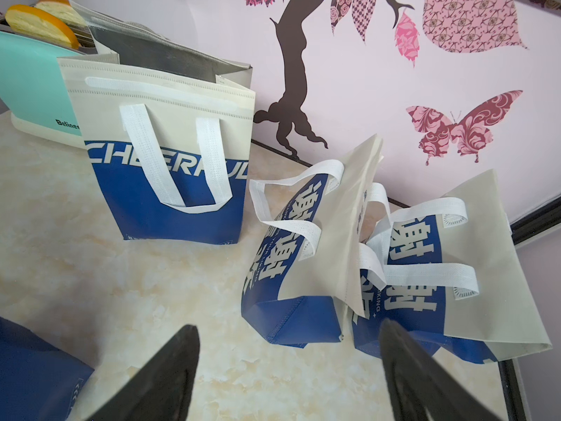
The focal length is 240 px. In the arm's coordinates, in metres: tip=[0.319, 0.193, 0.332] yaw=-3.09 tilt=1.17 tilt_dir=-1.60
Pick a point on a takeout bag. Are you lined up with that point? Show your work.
Takeout bag: at (167, 126)
Spot straight below the gripper: (247, 391)
Error right in the image ≈ -0.134 m
Error up in the image ≈ 0.223 m
Image right, in the arm's axes = (cos(yaw), sin(yaw)) = (cos(-3.09), sin(-3.09)) = (-0.999, -0.052)
Image up, in the arm's axes = (-sin(yaw), cos(yaw)) = (0.052, -0.999)
Move = error right × image right + error up × image up = -0.134 × (-0.999, -0.052) + 0.223 × (0.052, -0.999) = (0.145, -0.216) m
Target = tip + move = (0.319, 0.193) + (0.145, -0.216) = (0.464, -0.023) m
Length of the move = √(0.145² + (-0.216)²) = 0.260 m
Lined up (within 0.02 m)? 0.260 ≥ 0.02, so no
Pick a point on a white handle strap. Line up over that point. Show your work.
White handle strap: at (134, 113)
Spot straight below the gripper: (247, 391)
Error right in the image ≈ -0.164 m
Error up in the image ≈ 0.218 m
Image right, in the arm's axes = (cos(yaw), sin(yaw)) = (cos(-3.09), sin(-3.09)) = (-0.999, -0.052)
Image up, in the arm's axes = (-sin(yaw), cos(yaw)) = (0.052, -0.999)
Move = error right × image right + error up × image up = -0.164 × (-0.999, -0.052) + 0.218 × (0.052, -0.999) = (0.175, -0.209) m
Target = tip + move = (0.319, 0.193) + (0.175, -0.209) = (0.494, -0.016) m
Length of the move = √(0.175² + (-0.209)²) = 0.273 m
Already lined up (within 0.02 m)? 0.273 ≥ 0.02, so no
